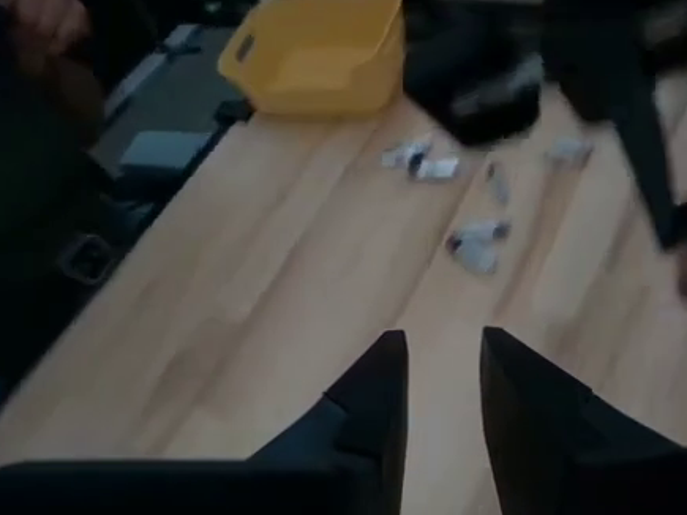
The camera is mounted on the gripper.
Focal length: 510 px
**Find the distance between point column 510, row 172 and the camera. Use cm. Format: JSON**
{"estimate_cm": 47.9}

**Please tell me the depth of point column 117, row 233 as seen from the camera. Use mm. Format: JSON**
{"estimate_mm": 598}

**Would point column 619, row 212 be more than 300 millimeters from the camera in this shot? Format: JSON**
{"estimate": true}

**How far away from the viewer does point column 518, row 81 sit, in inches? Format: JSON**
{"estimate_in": 7.9}

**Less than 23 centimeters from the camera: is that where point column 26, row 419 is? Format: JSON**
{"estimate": false}

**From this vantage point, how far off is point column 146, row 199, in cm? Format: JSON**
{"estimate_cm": 63.2}

